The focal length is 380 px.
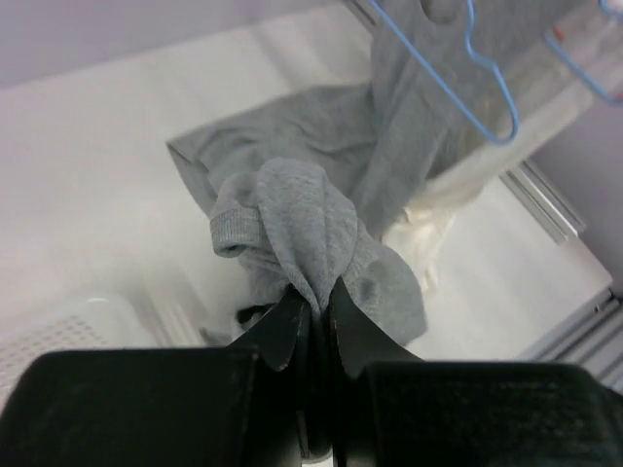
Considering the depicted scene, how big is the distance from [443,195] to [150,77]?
1.621ft

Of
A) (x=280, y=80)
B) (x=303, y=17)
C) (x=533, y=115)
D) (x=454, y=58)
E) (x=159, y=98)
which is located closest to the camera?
(x=533, y=115)

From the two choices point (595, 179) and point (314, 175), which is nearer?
point (314, 175)

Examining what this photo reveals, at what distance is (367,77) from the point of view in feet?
2.254

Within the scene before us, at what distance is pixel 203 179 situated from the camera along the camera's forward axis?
0.542m

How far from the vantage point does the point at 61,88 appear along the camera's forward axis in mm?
575

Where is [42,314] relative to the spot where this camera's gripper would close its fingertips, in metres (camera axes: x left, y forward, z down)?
(0.256, 0.201, 0.056)

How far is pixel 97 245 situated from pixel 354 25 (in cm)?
60.9

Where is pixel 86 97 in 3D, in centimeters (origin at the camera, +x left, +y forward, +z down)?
(35.2, 57.5, -20.9)

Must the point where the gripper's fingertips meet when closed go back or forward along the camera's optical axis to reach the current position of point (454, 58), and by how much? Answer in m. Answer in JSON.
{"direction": "forward", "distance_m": 0.231}

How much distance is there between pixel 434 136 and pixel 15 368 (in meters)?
0.498

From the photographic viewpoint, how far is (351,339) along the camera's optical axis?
0.084m

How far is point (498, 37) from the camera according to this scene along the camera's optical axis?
33.2 centimetres

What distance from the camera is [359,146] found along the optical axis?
1.940 ft

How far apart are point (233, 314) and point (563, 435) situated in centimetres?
47.2

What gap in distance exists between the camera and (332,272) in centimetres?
12.6

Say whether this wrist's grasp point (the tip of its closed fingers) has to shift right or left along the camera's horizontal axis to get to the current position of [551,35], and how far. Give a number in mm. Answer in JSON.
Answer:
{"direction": "right", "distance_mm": 187}

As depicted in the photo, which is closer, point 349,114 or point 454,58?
point 454,58

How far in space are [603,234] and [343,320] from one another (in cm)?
66.5

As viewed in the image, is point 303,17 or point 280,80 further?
point 303,17

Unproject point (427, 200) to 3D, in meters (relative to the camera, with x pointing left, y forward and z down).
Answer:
(-0.139, 0.476, -0.042)

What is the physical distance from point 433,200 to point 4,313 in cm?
53.0

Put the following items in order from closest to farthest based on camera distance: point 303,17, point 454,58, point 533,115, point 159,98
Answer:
1. point 533,115
2. point 454,58
3. point 159,98
4. point 303,17

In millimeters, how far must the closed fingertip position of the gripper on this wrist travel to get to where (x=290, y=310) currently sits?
46

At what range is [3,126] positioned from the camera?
533 mm

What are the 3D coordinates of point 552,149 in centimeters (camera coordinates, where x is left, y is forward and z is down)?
(-37.3, 59.5, -13.4)

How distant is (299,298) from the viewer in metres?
0.115
